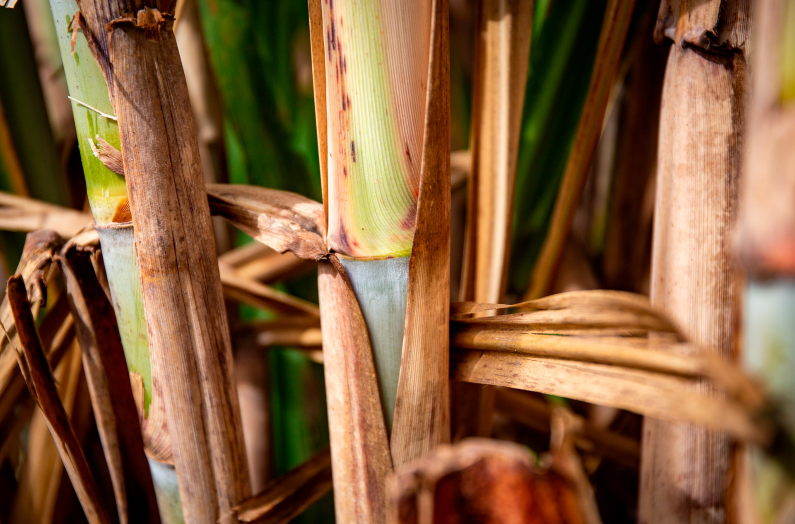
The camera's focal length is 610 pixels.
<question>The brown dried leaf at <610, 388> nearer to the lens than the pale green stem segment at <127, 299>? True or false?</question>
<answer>true</answer>
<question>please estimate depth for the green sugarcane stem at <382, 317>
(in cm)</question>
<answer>19.6cm or so.</answer>
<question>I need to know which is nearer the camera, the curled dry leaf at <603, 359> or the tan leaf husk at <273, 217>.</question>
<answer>The curled dry leaf, it seems.</answer>
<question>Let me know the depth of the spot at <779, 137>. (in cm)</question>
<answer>The depth is 12.6cm.</answer>
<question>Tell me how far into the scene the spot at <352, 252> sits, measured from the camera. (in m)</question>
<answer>Its depth is about 0.192m.</answer>
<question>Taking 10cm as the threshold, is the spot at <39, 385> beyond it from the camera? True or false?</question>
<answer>true</answer>
